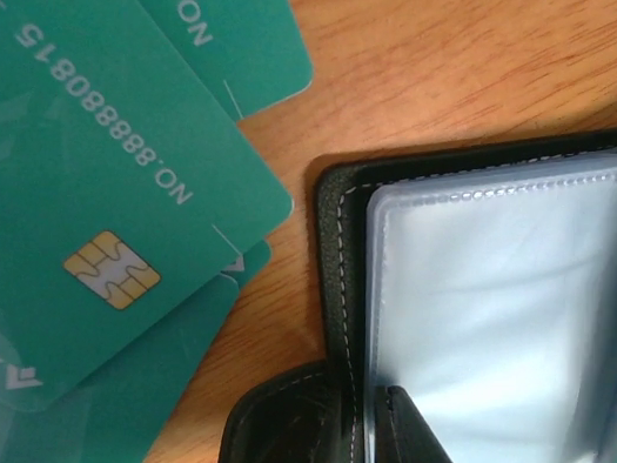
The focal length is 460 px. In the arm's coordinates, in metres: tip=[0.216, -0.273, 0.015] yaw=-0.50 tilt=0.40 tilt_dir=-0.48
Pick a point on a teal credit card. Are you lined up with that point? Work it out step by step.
Teal credit card: at (229, 21)
Where the gripper would land: (357, 411)
Error right in the picture ≈ -0.018 m
Error up in the picture ≈ 0.072 m
Picture right, in the arm's axes = (cos(yaw), sin(yaw)) = (cos(-0.50), sin(-0.50)) = (0.878, -0.479)
Picture up, in the arm's axes = (-sin(yaw), cos(yaw)) = (0.479, 0.878)
Move = error right × picture right + error up × picture up = -0.018 × (0.878, -0.479) + 0.072 × (0.479, 0.878) = (0.019, 0.072) m
New position = tip + move = (0.216, -0.273) + (0.019, 0.072) = (0.235, -0.201) m
Length of the move = √(0.019² + 0.072²) = 0.074 m
Lined up (within 0.02 m)? 0.074 ≥ 0.02, so no
